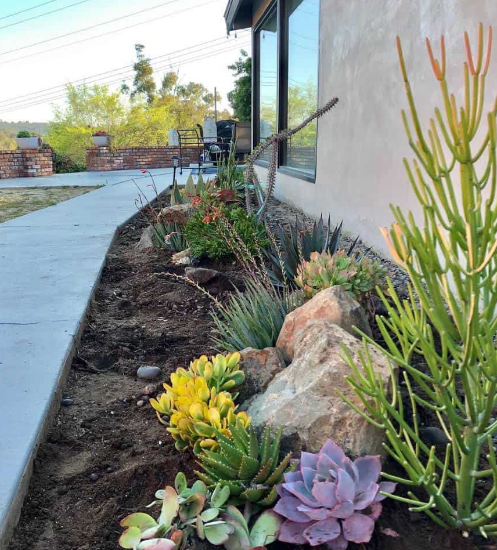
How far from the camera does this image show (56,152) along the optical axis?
65.7 ft

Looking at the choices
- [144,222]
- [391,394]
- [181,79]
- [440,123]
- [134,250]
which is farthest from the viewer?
[181,79]

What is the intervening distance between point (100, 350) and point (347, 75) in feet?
11.8

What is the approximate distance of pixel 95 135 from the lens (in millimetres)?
18435

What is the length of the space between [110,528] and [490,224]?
4.21 ft

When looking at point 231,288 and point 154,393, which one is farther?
point 231,288

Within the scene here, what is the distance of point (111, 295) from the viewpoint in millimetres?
3627

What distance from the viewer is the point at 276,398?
5.57 feet

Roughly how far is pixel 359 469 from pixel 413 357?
1120 millimetres

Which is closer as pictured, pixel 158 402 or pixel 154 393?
pixel 158 402

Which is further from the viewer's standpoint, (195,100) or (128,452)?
(195,100)

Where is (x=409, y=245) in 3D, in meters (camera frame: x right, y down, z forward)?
(0.33, -0.06, 1.05)

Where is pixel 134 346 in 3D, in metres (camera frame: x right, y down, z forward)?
(-0.61, 0.38, 2.73)

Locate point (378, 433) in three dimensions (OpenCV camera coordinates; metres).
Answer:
(0.39, 0.47, 1.51)

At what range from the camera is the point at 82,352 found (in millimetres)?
2655

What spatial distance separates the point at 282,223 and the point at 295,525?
4.69m

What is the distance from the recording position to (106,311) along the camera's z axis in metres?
3.32

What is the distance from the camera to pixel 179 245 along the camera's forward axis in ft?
15.3

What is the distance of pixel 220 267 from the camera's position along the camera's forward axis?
13.4 feet

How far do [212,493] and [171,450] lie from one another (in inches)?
17.8

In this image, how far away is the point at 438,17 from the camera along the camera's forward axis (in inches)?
128

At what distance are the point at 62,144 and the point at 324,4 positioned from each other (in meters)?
18.4

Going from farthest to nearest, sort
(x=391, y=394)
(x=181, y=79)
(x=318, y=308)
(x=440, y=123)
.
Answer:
1. (x=181, y=79)
2. (x=318, y=308)
3. (x=391, y=394)
4. (x=440, y=123)
